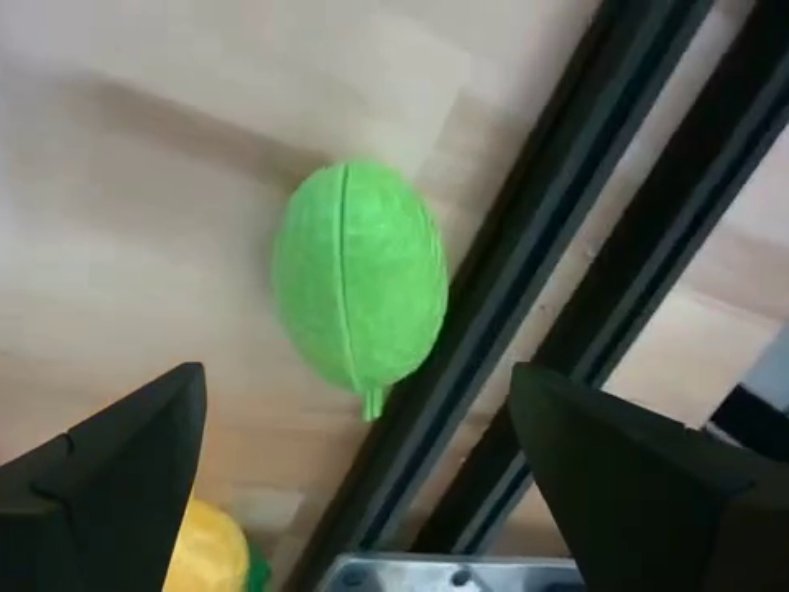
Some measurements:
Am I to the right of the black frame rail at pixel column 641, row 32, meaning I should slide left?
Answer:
No.
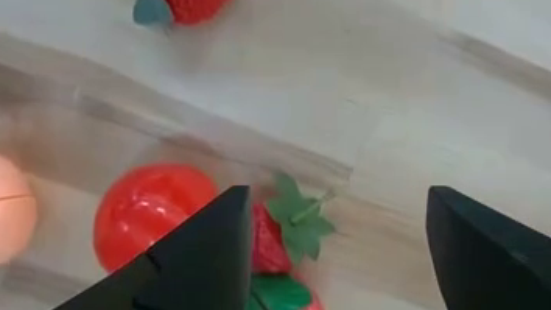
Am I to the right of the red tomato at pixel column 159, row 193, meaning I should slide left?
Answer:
Yes.
